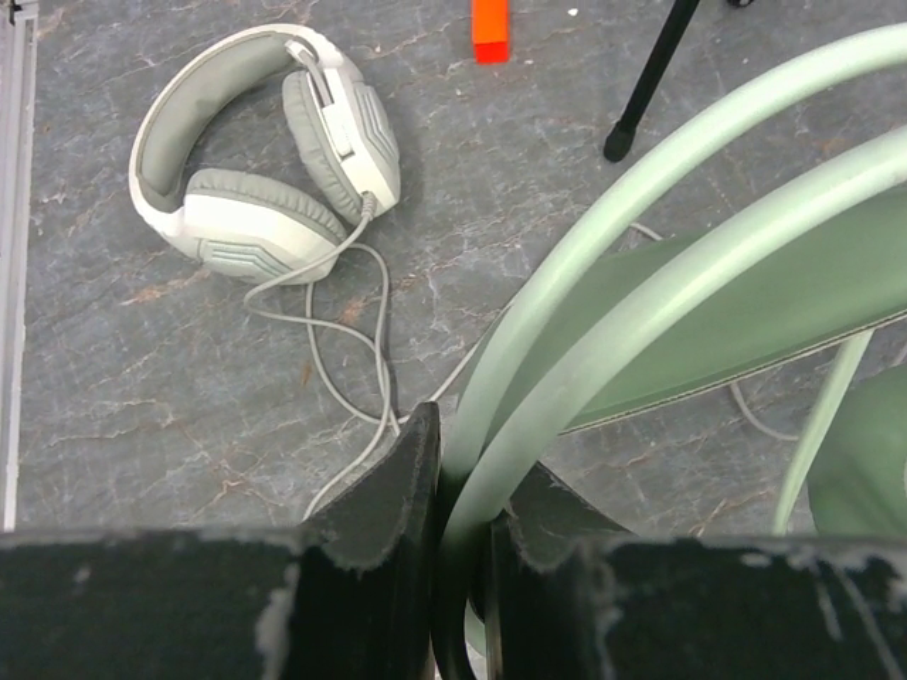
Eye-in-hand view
Q1. To centre the white-grey headphones in the shot, which way should the camera pan, right or left?
A1. Left

Q2. In a selfie-style mirrored version of this photo, is the white-grey headphones on the right side?
A2. Yes

